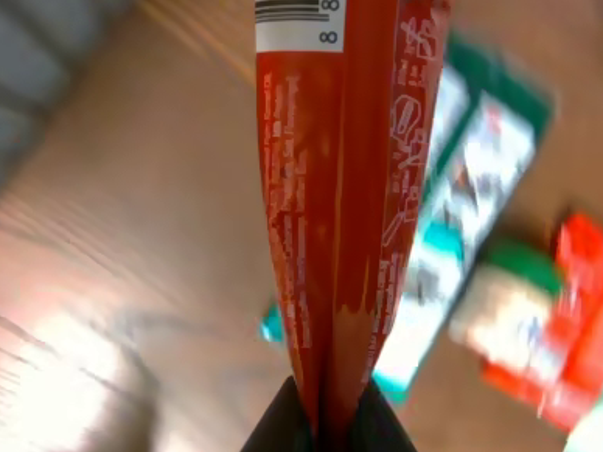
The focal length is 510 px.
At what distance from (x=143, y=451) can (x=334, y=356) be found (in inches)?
15.16

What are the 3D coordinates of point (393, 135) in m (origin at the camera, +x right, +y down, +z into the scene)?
(0.014, -0.014, 0.077)

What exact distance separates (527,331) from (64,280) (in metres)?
0.35

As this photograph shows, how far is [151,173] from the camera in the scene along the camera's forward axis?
395 millimetres

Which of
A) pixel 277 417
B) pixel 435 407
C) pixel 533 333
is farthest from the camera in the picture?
pixel 435 407

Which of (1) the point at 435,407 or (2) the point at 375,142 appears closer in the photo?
(2) the point at 375,142

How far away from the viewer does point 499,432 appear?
17.83 inches

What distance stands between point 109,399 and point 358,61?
1.290ft

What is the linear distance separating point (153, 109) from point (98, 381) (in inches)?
8.42

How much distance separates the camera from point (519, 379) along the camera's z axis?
428mm

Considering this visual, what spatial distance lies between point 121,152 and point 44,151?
0.06m

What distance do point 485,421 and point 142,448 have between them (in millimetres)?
297

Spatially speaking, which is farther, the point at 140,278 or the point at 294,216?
the point at 140,278

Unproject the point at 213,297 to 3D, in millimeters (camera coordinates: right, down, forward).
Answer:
(-70, 57, 406)

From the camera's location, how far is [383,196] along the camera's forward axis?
0.252 ft

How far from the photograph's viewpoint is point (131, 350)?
0.40 m

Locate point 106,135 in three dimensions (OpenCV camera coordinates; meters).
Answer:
(-0.148, -0.068, 0.388)

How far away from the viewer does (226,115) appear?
0.40m

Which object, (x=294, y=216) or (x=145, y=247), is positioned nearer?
(x=294, y=216)

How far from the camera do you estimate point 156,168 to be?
15.55 inches

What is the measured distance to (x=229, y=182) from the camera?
0.40 metres

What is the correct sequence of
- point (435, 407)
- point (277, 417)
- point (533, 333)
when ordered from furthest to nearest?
point (435, 407) > point (533, 333) > point (277, 417)

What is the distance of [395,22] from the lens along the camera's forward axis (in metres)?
0.07
